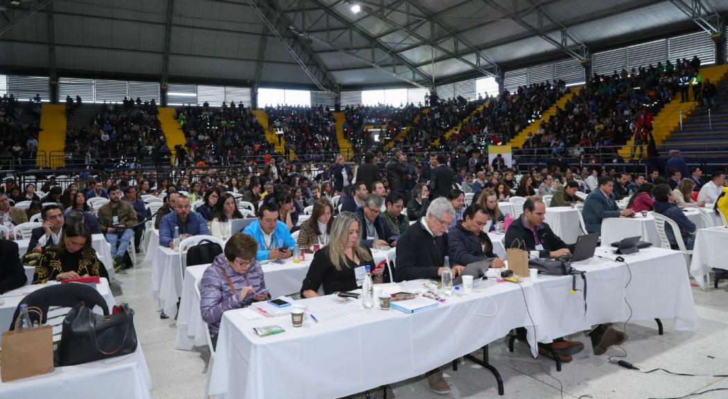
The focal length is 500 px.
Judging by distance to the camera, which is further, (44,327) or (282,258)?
(282,258)

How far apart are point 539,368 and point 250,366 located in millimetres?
2430

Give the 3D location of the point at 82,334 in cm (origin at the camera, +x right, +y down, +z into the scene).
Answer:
(-140, 67, 248)

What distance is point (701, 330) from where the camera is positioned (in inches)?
179

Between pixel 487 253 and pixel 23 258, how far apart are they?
4464 mm

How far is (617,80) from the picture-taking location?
19828mm

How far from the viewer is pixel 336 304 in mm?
3217

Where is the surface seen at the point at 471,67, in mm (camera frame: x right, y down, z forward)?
(5845, -7207, 27203)

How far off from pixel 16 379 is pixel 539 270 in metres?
3.40

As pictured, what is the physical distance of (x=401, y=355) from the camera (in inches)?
117

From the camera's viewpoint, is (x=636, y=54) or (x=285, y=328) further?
(x=636, y=54)

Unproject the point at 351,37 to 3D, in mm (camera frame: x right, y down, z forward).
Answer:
(-650, -8205, 25266)

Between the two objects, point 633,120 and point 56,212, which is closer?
point 56,212

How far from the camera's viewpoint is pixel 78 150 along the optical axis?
21844 mm

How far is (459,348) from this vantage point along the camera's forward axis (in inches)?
127

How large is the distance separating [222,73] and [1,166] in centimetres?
1233

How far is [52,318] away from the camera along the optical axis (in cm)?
294

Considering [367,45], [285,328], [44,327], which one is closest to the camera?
[44,327]

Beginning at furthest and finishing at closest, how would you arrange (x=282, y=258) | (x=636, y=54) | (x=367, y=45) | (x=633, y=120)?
(x=367, y=45), (x=636, y=54), (x=633, y=120), (x=282, y=258)

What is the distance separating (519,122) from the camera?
23953mm

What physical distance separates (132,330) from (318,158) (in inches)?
876

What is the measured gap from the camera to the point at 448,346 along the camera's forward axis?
3168 mm

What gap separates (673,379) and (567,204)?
17.8 ft
